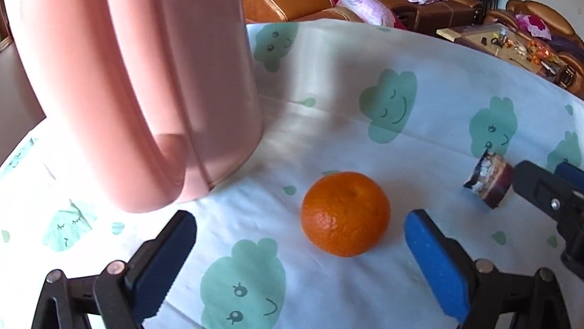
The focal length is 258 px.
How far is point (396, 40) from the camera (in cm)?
20.2
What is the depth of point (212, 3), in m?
0.118
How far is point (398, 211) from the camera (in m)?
0.151
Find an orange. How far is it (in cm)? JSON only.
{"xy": [344, 213], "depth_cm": 11.6}
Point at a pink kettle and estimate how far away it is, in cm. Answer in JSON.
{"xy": [123, 29], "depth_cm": 7.9}
